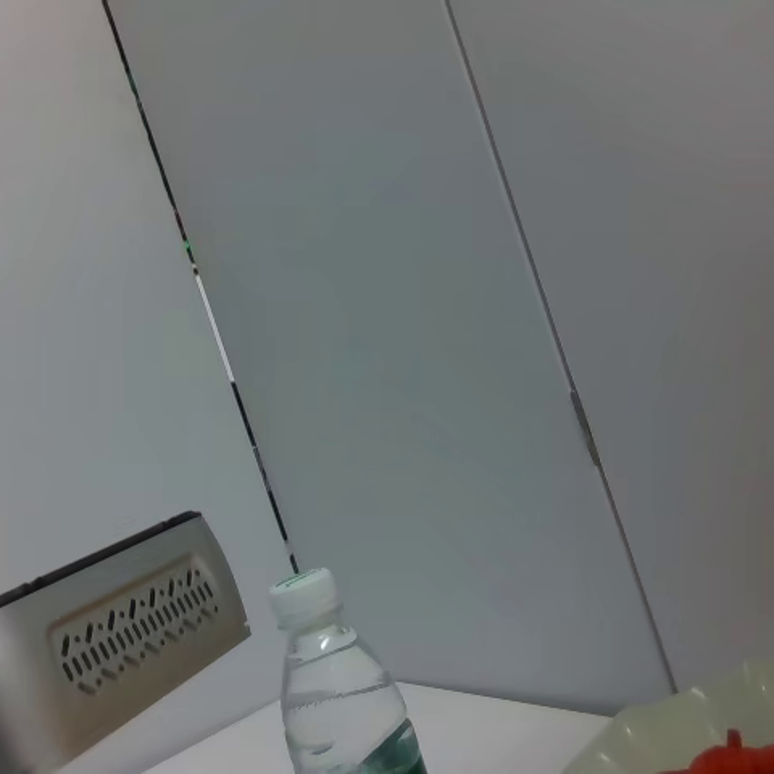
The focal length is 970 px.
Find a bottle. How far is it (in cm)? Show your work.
Location: (344, 710)
Edge pixels: (282, 694), (383, 667)
Size in pixels = √((383 - 282)² + (694 - 667)²) = 105 px
Real size ≈ 5.0 cm
Distance = focal length × real size / size in pixels = 970 × 5.0 / 105 = 46.2 cm
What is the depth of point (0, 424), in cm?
82.1
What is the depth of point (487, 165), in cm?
58.8
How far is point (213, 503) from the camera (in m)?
0.902
